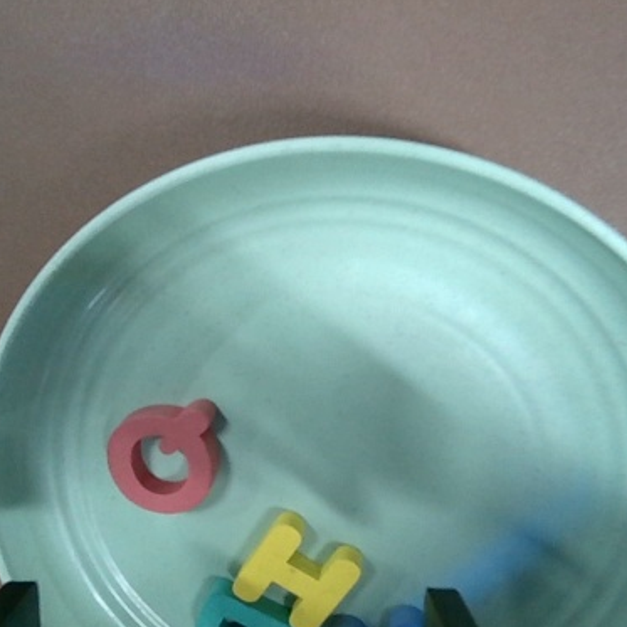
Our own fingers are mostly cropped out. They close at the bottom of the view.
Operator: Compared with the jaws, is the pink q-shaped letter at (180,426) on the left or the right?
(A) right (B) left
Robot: B
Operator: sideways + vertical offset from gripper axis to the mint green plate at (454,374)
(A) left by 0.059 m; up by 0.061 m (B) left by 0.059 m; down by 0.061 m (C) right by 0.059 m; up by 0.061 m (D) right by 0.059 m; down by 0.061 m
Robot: C
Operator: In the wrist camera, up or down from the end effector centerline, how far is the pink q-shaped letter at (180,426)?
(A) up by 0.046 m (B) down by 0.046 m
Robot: A
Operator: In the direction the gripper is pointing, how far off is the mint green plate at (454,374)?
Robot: 0.019 m.
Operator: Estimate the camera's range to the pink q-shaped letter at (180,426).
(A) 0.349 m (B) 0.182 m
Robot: B
